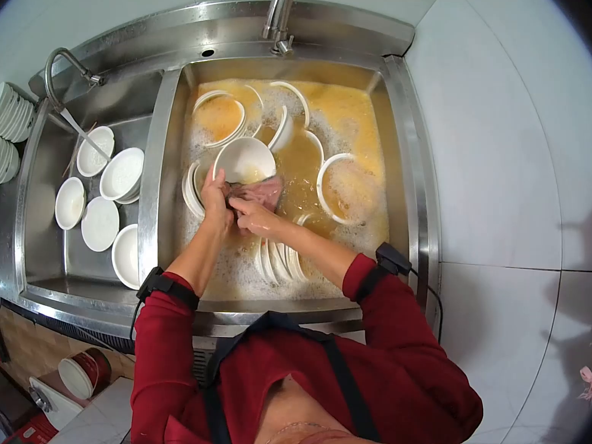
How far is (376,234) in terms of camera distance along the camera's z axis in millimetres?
561

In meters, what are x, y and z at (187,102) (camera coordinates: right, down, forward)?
(-0.282, -0.325, 0.515)

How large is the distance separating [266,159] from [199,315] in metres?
0.38

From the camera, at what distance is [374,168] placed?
57.0 centimetres

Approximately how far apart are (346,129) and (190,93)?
43.5cm

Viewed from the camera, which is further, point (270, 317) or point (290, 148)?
point (290, 148)

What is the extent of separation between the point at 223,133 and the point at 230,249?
0.28 m

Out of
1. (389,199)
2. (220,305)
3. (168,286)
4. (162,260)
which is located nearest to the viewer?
(168,286)

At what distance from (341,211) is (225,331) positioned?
369 millimetres

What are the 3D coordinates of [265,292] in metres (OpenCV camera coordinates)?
(-0.069, 0.159, 0.507)

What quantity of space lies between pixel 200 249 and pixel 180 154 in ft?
0.93

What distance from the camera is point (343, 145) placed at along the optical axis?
1.854ft

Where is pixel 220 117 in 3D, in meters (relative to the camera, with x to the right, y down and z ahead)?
(-0.188, -0.269, 0.530)

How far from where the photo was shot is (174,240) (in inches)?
19.07

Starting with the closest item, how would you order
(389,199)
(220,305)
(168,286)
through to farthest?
1. (168,286)
2. (220,305)
3. (389,199)

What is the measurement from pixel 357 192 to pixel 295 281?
10.22 inches

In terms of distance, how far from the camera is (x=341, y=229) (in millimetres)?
548

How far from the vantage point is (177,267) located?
33.2 centimetres

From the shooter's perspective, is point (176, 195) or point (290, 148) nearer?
point (176, 195)

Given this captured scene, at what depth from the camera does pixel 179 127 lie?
49.8 cm

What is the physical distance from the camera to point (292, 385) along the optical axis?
201mm

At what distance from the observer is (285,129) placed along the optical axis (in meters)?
0.56
